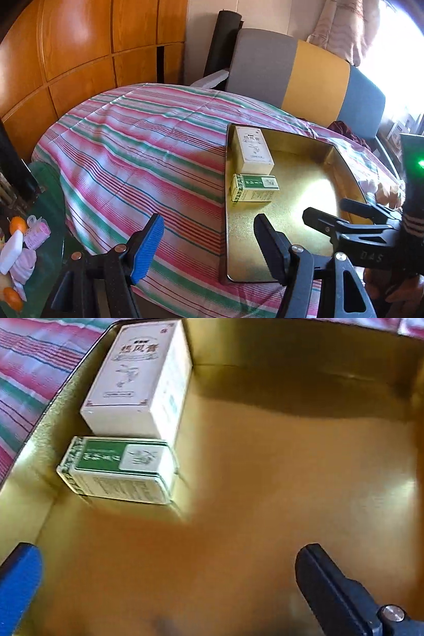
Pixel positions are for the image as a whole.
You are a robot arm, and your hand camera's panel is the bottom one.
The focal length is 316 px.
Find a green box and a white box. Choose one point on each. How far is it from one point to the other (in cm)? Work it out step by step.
Green box: pixel (119, 472), depth ≈ 19.0 cm
White box: pixel (140, 382), depth ≈ 20.1 cm
Difference in the image plane ≈ 5.9 cm
Depth difference = 20.1 − 19.0 = 1.1 cm
Straight-line distance = √(difference in the image plane² + depth difference²) = √(5.9² + 1.1²) = 6.0 cm
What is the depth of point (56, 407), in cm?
21.4
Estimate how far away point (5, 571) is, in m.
0.086
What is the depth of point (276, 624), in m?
0.147
